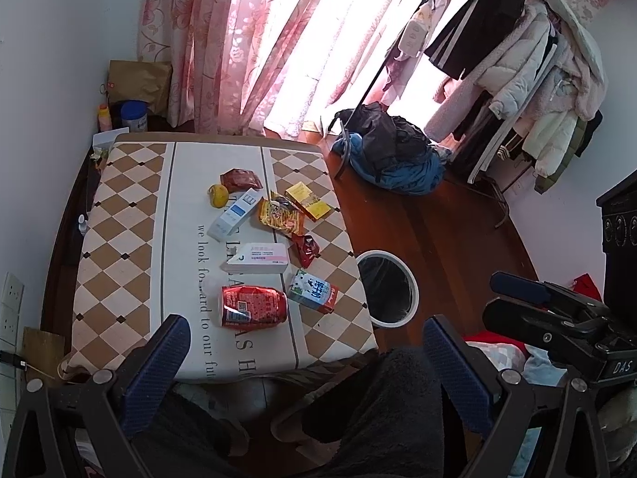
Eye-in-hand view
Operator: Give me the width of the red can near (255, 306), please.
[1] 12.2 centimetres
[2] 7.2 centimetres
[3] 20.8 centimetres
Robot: [2]
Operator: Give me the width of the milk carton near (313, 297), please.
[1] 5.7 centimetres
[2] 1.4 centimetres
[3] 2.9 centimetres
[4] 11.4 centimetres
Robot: [1]
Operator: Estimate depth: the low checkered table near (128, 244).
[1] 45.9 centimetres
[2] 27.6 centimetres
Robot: [1]
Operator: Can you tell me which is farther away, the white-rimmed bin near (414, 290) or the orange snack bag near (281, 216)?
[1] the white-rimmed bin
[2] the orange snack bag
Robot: [1]
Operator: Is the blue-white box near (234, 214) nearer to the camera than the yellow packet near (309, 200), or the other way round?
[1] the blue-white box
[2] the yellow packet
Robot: [1]
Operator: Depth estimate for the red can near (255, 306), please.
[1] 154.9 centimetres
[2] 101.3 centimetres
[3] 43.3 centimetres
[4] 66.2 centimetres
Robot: [3]
